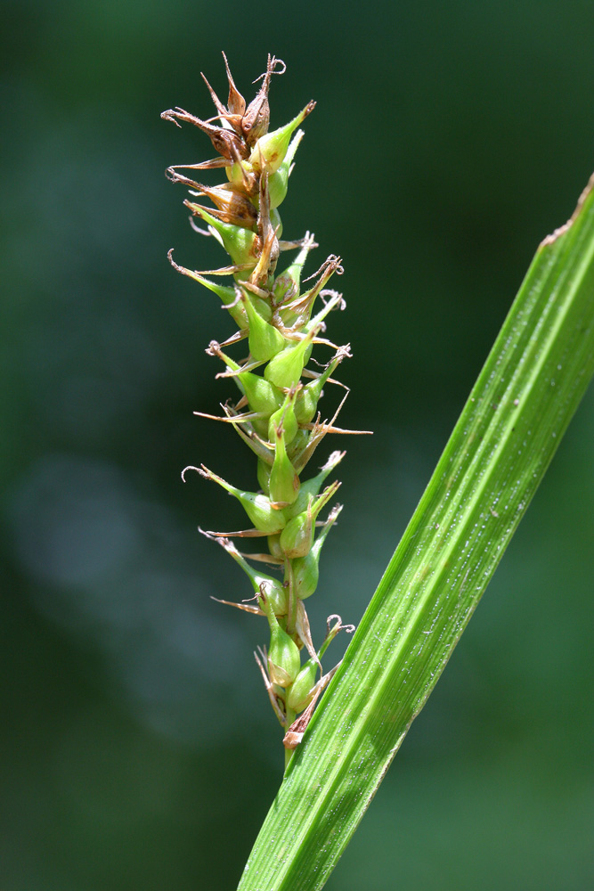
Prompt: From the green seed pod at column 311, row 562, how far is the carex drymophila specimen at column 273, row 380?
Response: About 0.4 inches

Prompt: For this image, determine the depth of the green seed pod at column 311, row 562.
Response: About 2.2 inches

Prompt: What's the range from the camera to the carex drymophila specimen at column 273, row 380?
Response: About 2.1 inches

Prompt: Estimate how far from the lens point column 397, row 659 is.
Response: About 2.0 inches

